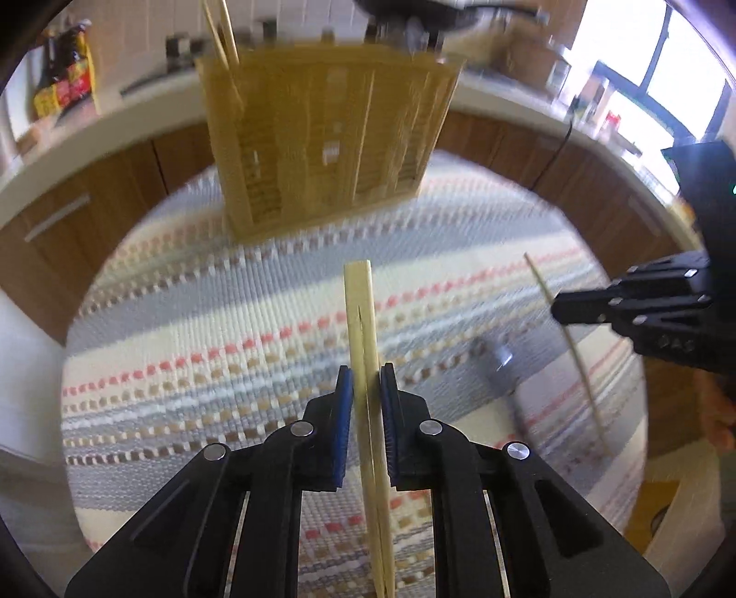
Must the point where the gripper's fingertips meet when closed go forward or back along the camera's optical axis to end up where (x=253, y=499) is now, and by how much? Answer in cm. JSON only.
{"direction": "back", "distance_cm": 8.0}

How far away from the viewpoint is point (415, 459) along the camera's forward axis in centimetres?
6.9

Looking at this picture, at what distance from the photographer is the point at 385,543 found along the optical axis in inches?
3.83

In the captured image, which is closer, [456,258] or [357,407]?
[357,407]

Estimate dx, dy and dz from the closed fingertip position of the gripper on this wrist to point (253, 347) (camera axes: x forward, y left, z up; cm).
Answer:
(4.2, 7.4, 0.8)

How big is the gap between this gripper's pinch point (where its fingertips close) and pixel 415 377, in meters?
0.059

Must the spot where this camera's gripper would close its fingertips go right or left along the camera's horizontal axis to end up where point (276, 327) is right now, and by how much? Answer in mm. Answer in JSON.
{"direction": "left", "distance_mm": 61}

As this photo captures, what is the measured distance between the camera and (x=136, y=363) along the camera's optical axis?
0.487ft

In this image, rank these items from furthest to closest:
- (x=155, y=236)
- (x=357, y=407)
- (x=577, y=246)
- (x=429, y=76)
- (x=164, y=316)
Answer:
(x=577, y=246) > (x=155, y=236) > (x=164, y=316) > (x=429, y=76) > (x=357, y=407)

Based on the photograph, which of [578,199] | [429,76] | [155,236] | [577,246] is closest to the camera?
[429,76]

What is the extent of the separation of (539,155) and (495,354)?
0.625 metres

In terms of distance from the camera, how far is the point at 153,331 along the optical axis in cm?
16.2

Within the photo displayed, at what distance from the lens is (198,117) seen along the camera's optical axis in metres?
0.211

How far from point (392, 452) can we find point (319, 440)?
0.070ft

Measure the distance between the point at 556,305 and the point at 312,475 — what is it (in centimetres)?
18.4

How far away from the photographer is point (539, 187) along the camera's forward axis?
25.19 inches

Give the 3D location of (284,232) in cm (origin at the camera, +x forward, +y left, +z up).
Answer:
(21.9, 6.8, 6.0)

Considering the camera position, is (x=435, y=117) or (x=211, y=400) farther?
(x=435, y=117)

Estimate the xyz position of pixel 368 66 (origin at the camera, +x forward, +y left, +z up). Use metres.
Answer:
(0.124, 0.000, 0.144)

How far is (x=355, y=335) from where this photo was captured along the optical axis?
0.131 m

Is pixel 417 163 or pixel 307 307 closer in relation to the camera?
pixel 307 307

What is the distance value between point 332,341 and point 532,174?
0.717m

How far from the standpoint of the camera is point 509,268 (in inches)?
9.69

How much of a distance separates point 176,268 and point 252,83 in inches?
6.06

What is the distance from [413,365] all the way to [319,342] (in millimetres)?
64

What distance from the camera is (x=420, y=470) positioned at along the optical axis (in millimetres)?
65

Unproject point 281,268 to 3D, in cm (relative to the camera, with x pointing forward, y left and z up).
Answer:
(20.6, 6.6, 2.8)
